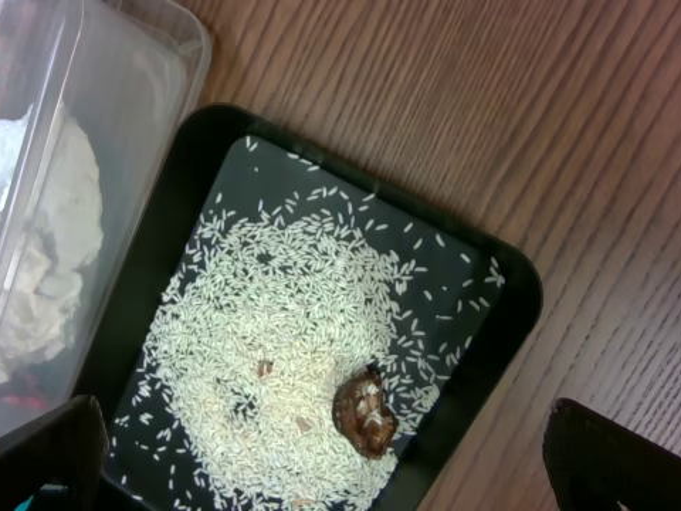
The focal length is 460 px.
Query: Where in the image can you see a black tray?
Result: (518, 307)
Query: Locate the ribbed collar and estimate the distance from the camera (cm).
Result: no ribbed collar in view
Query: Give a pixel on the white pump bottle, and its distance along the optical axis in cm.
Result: white pump bottle not found
